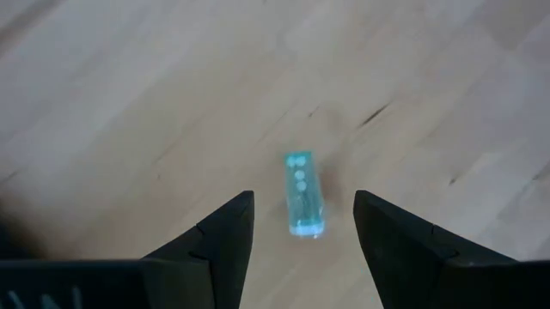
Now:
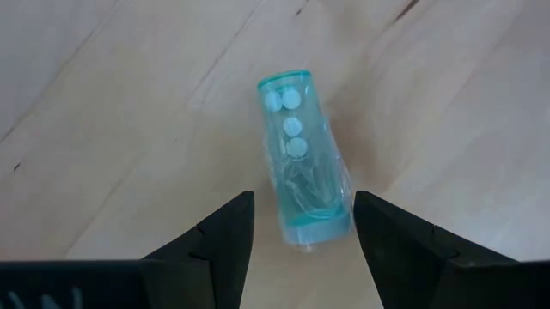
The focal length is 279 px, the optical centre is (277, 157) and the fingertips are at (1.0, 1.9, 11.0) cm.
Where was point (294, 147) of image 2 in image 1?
[300, 185]
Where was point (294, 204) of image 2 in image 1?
[297, 215]
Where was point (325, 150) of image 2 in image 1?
[315, 189]
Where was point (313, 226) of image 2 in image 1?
[306, 227]
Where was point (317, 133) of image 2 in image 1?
[312, 180]
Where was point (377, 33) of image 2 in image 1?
[353, 129]
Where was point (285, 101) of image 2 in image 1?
[297, 162]
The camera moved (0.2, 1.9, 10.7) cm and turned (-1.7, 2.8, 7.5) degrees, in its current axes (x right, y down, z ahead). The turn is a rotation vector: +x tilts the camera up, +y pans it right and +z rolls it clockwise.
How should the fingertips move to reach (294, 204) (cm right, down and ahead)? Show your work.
Same point in image 1: (297, 215)
Lens distortion: small
With the camera's turn undone = (297, 215) rotated by (1.7, -2.8, -7.5) degrees = (290, 204)
Parallax in x = 290 - 294 = -4 px, too small to triangulate
Estimated depth ≈ 11.1 cm
Right of the camera = (x - centre x) × depth / focal length = (294 - 277) × 11.1 / 279 = 0.7 cm
Down from the camera = (y - centre y) × depth / focal length = (204 - 157) × 11.1 / 279 = 1.9 cm
Offset = (right, down, depth) - fingertips = (0.7, 1.9, 11.1) - (1.0, 1.9, 11.0) = (-0.3, 0.0, 0.1) cm
Between the fingers? yes
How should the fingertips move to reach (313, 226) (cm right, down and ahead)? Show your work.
Same point in image 1: (306, 227)
Lens distortion: small, but there's too little parallax to triangulate reliably
Estimated depth ≈ 10.9 cm
Right of the camera = (x - centre x) × depth / focal length = (313 - 277) × 10.9 / 279 = 1.4 cm
Down from the camera = (y - centre y) × depth / focal length = (226 - 157) × 10.9 / 279 = 2.7 cm
Offset = (right, down, depth) - fingertips = (1.4, 2.7, 10.9) - (1.0, 1.9, 11.0) = (0.4, 0.8, -0.1) cm
Between the fingers? yes
